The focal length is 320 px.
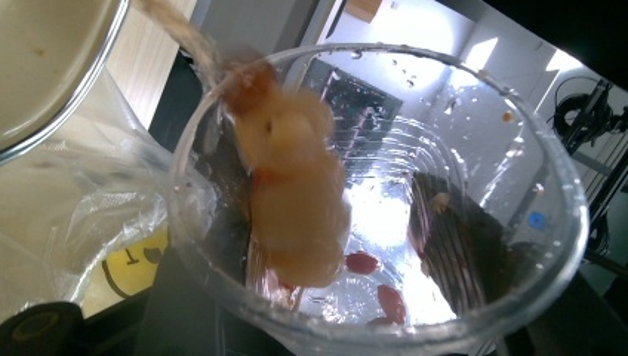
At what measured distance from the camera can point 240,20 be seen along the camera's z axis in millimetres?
1596

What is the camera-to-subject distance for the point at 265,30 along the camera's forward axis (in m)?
1.621
